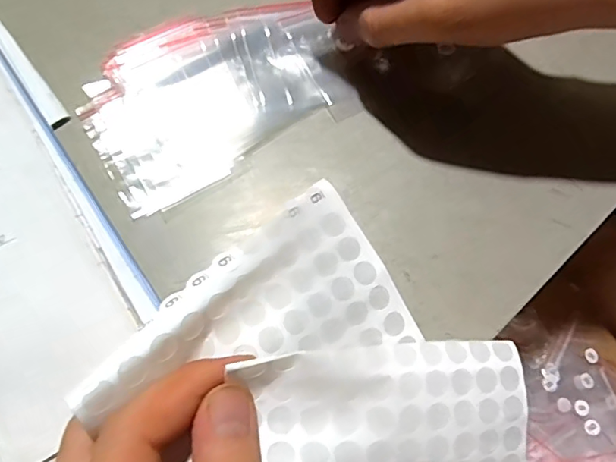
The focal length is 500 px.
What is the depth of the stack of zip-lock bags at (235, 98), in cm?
26.4
